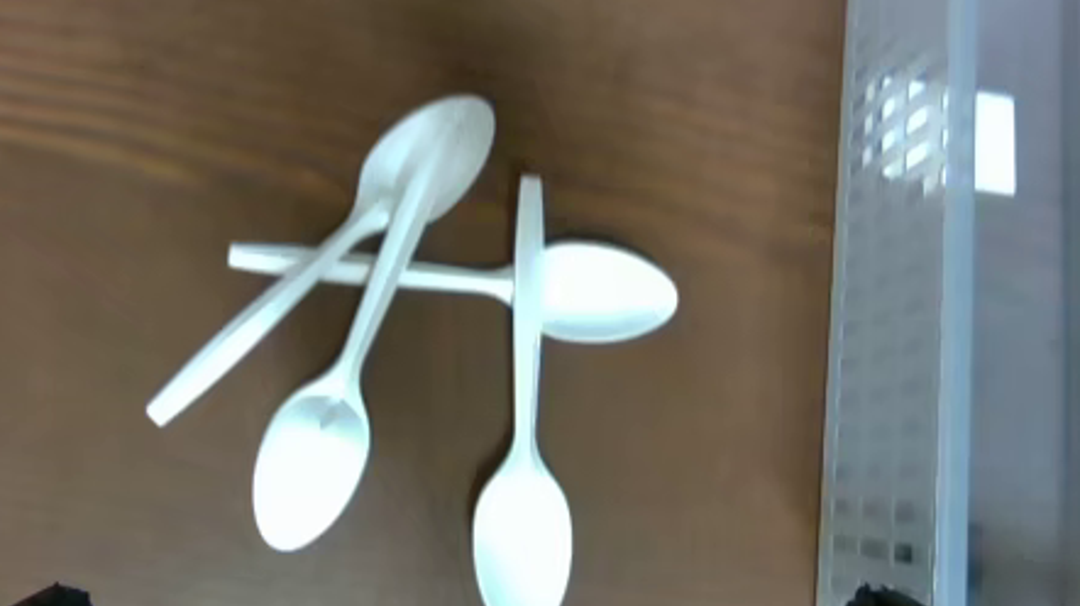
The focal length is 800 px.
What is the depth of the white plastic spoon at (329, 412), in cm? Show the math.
Physical size ≈ 15.2 cm
Endpoints: (276, 549), (427, 162)
Apparent size = √((427 − 276)² + (549 − 162)²) = 415 px
Depth = focal length × physical size / apparent size = 800 × 15.2 / 415 = 29.3 cm
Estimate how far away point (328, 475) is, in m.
0.28
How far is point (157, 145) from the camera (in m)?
0.30
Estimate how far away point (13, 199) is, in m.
0.29
